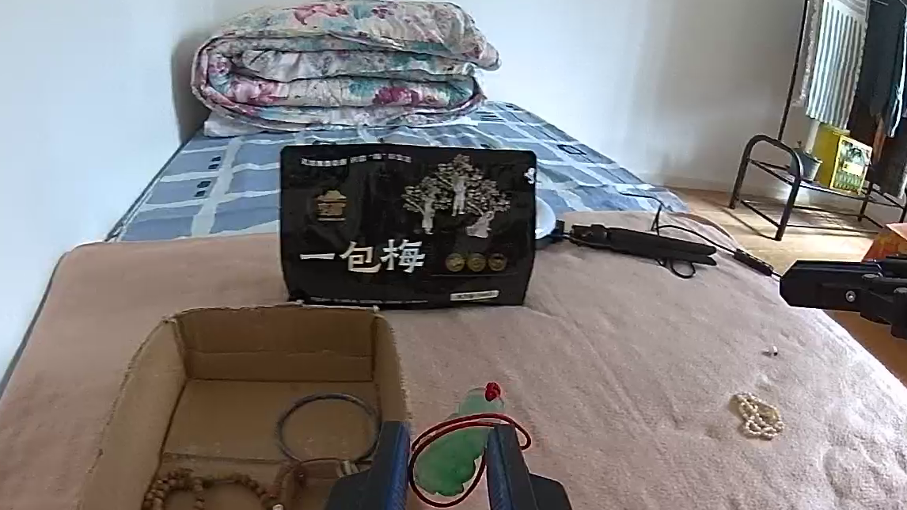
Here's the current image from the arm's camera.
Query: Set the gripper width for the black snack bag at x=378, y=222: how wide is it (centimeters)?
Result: Probably around 14.4 cm.
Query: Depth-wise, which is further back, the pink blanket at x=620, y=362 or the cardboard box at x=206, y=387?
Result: The pink blanket is further away.
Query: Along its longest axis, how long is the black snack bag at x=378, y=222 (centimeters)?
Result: Roughly 22.9 cm.
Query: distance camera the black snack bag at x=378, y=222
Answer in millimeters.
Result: I'd say 421 mm.
